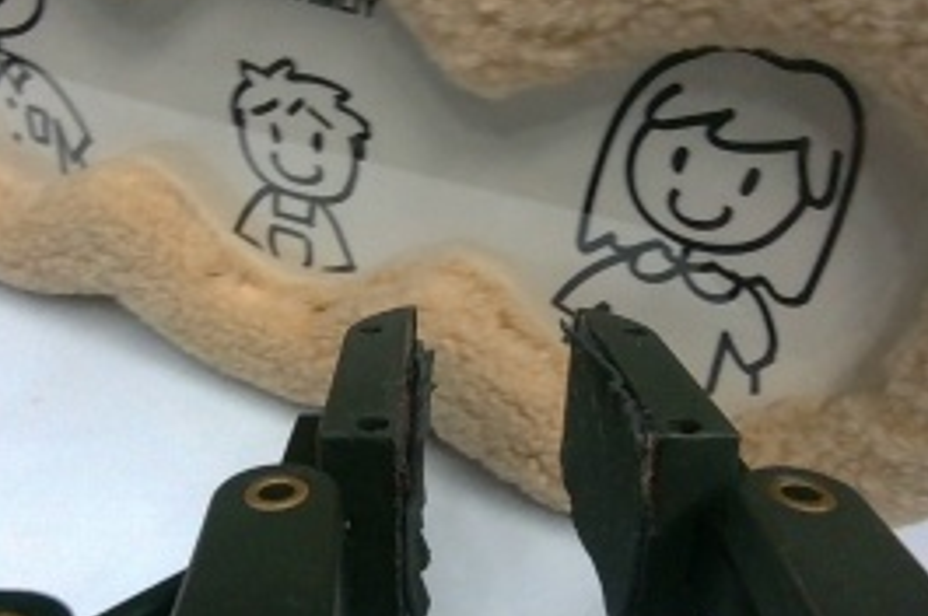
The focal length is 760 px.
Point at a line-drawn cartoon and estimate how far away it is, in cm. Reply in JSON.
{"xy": [730, 173], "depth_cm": 13.5}
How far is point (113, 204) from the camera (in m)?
0.179
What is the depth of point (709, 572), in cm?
7.9
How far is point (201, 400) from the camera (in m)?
0.192
